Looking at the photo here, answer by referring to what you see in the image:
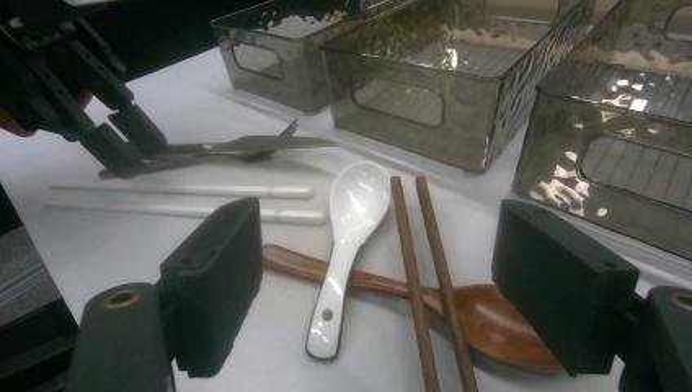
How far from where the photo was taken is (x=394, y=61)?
252 mm

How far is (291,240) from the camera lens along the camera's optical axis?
0.780 ft

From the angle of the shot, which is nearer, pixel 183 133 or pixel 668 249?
pixel 668 249

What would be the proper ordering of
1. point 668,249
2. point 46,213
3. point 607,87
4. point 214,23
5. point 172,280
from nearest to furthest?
point 172,280 → point 668,249 → point 46,213 → point 607,87 → point 214,23

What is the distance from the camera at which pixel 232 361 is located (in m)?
0.18

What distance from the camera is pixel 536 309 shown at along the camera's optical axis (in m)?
0.08

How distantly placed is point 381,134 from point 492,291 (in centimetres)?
17.0

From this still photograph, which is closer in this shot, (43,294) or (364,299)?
(364,299)

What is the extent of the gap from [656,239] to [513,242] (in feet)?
0.55

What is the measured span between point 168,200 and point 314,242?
0.445 ft

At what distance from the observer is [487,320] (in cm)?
16.3

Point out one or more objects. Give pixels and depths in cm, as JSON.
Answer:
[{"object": "white ceramic spoon", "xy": [348, 237], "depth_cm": 21.5}]

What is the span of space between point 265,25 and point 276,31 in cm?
2.0

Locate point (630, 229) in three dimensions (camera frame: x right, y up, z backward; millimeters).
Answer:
(164, -19, -202)

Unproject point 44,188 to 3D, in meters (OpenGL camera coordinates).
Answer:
(-0.271, 0.007, -0.317)

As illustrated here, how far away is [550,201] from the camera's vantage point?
227 millimetres

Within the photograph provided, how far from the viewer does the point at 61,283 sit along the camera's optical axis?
232 millimetres

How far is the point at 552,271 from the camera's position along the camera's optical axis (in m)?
0.08
